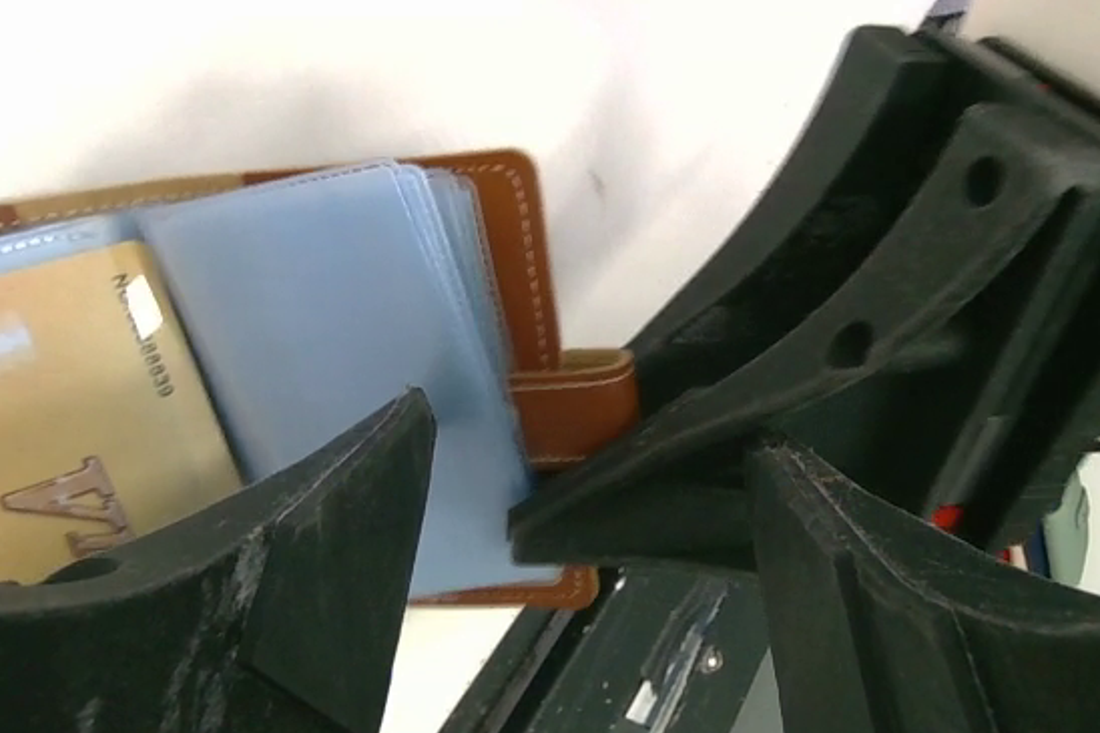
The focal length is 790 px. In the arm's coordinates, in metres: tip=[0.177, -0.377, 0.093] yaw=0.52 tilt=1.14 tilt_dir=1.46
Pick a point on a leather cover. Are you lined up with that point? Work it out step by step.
Leather cover: at (575, 396)
Spot straight below the gripper: (355, 417)
Offset right in the image ~ 0.006 m
Offset up in the image ~ 0.009 m
Image right, in the arm's axes = (cos(yaw), sin(yaw)) = (cos(0.52), sin(0.52)) = (0.868, 0.497)
Image up, in the arm's axes = (-sin(yaw), cos(yaw)) = (-0.497, 0.868)
Move = offset right * image right + offset up * image up = 0.006 * (0.868, 0.497) + 0.009 * (-0.497, 0.868) = (0.001, 0.011) m
Target = tip + move = (0.177, -0.377) + (0.001, 0.011) = (0.178, -0.366) m
Distance to move = sqrt(0.001**2 + 0.011**2) = 0.011 m
Lined up (within 0.02 m)? 0.011 < 0.02, so yes
